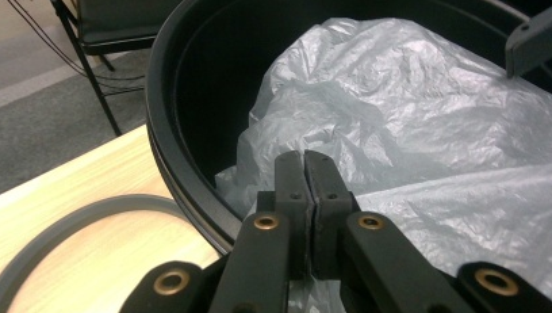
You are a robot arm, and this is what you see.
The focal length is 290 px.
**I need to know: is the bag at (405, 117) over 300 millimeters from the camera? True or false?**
false

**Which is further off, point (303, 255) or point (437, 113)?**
point (437, 113)

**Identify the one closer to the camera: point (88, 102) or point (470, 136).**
point (470, 136)

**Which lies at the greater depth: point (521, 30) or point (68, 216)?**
point (68, 216)

